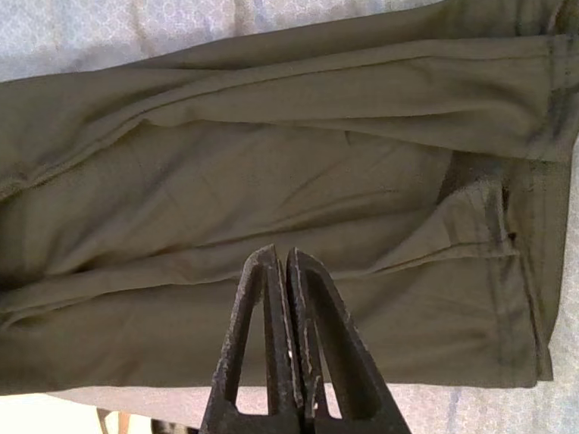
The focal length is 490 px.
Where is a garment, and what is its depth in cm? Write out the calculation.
Position in the image: (9, 263)
Edge pixels: (154, 58), (193, 384)
Span in the image = sqrt((193 - 154)^2 + (384 - 58)^2) = 328 px
Physical span ≈ 23.1 cm
Distance = focal length * physical span / span in the image = 490 * 23.1 / 328 = 34.5 cm
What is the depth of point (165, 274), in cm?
34.2
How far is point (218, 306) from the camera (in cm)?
34.2
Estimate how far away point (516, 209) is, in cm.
26.3
